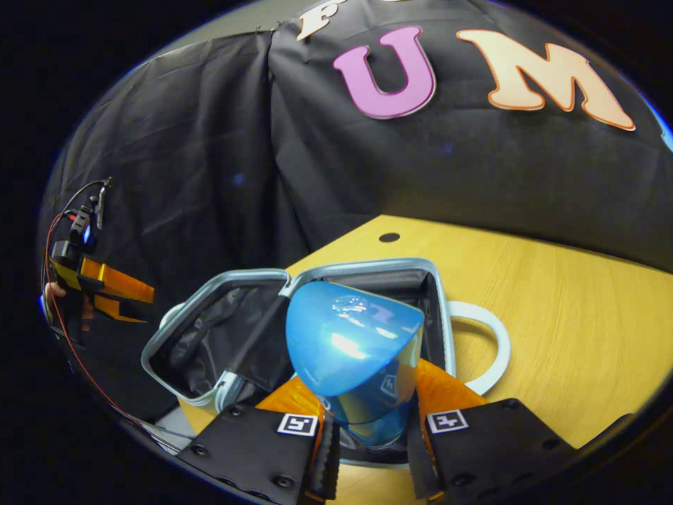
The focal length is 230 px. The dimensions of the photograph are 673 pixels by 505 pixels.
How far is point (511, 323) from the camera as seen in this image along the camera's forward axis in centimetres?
24.4

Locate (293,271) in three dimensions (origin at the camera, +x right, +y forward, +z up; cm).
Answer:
(-11.0, 56.2, -5.2)

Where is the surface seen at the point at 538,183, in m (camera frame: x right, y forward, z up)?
(0.418, 0.311, 0.176)

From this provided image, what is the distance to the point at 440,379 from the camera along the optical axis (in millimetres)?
91

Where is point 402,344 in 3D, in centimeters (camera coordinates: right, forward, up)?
(1.8, 5.9, -3.1)

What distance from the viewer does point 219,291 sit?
441 millimetres

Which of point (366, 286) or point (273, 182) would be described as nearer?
point (366, 286)

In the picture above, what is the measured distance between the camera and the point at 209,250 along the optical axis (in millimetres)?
903

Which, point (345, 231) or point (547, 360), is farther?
point (345, 231)

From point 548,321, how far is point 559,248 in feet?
0.86

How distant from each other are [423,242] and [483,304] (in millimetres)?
263

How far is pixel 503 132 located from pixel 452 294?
0.41 metres

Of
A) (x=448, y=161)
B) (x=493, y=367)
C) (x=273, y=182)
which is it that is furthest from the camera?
(x=273, y=182)

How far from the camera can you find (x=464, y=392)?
0.07 m

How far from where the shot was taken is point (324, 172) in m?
0.78

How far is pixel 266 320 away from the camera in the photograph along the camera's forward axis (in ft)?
0.94

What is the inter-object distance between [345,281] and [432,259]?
211 mm

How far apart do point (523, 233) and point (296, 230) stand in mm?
949

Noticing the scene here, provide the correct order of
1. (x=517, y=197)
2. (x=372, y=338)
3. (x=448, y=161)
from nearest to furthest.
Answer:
(x=372, y=338) → (x=517, y=197) → (x=448, y=161)

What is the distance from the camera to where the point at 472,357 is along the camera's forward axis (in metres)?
0.23

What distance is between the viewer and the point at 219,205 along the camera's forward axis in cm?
90.3

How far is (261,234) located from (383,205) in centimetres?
61.5

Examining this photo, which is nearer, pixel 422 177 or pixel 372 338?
pixel 372 338
